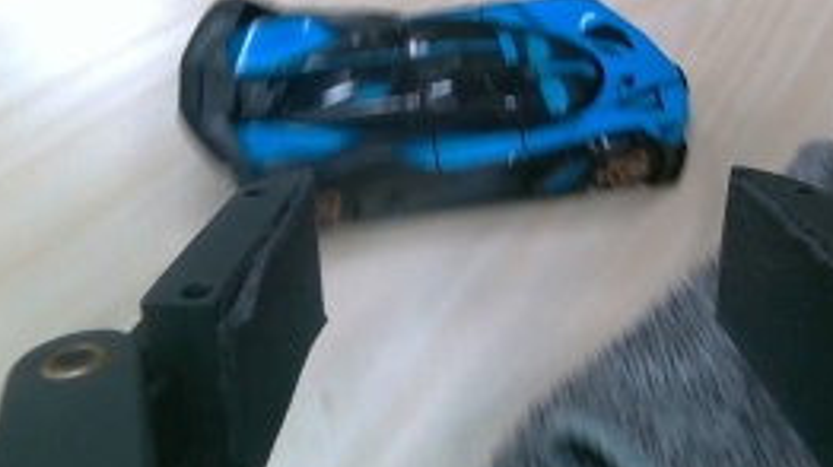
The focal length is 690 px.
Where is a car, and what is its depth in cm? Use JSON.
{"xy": [443, 106], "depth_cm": 19.2}
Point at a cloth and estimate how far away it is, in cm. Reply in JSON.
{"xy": [669, 462], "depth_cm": 15.9}
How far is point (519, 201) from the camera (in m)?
0.209
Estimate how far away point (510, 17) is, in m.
0.218
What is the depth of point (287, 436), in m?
0.164
